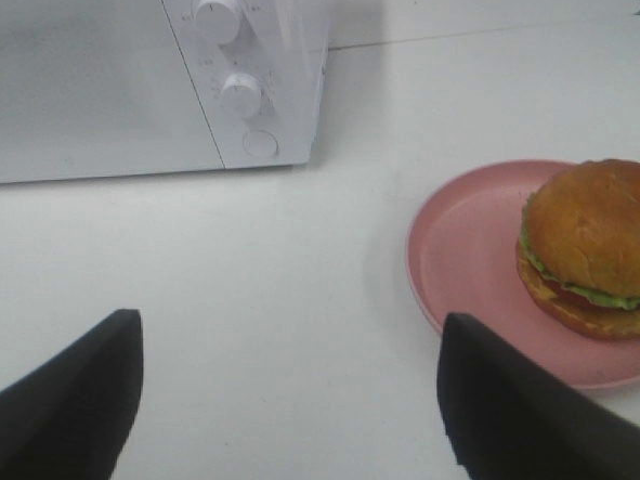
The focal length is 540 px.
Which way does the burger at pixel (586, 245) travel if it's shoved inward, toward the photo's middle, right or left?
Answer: left
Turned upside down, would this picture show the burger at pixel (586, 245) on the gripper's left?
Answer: yes
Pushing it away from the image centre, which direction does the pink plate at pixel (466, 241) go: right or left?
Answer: right
